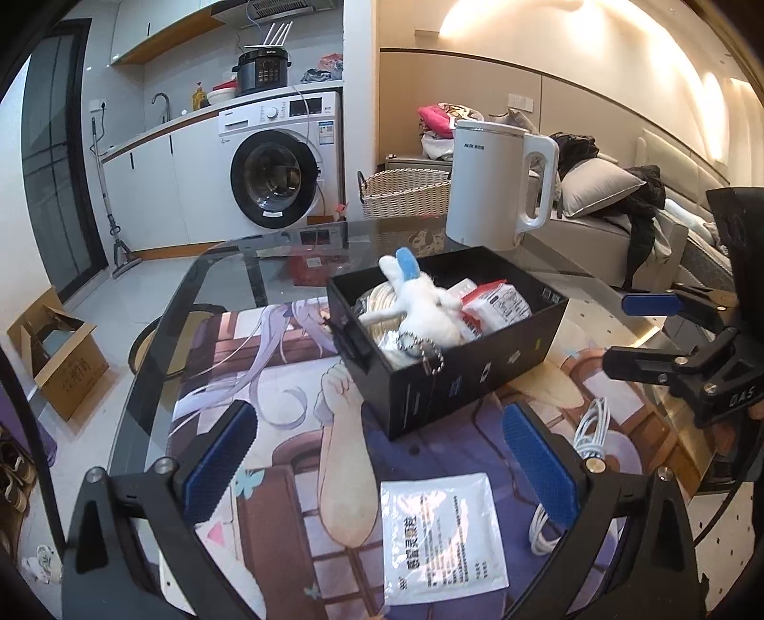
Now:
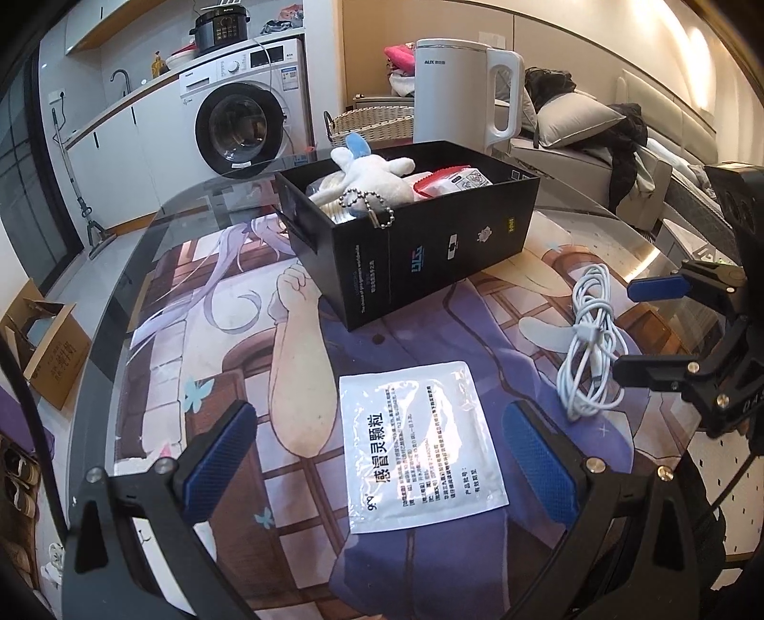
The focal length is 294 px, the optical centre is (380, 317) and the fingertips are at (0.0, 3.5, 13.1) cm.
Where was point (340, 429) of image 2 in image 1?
[380, 526]
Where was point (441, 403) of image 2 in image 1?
[464, 510]
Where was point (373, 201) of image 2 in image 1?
[427, 347]
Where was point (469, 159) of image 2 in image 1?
[505, 272]
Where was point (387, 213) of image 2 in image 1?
[438, 359]
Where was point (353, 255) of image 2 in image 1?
[404, 391]
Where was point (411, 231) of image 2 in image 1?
[454, 366]
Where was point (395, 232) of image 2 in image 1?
[441, 370]
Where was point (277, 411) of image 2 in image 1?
[325, 507]
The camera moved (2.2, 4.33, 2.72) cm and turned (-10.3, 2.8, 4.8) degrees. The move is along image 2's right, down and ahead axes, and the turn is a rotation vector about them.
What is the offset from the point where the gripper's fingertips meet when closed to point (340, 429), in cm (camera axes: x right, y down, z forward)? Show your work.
Same point in image 1: (380, 526)
Lens distortion: too large to triangulate
Depth by eye ≈ 14.0 cm
Right of the camera ≈ -2.0 cm
Down from the camera ≈ 5.7 cm
From the fingertips = (right, down, depth) − fingertips = (-2.0, 5.7, 14.0) − (0.0, 3.5, 13.1) = (-2.0, 2.2, 0.9) cm
Between the fingers? no
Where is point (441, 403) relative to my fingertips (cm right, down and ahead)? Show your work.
Same point in image 1: (464, 510)
Lens distortion: too large to triangulate
Depth by eye ≈ 14.3 cm
Right of the camera ≈ 3.1 cm
Down from the camera ≈ 4.4 cm
From the fingertips = (right, down, depth) − fingertips = (3.1, 4.4, 14.3) − (0.0, 3.5, 13.1) = (3.1, 0.9, 1.2) cm
Between the fingers? maybe
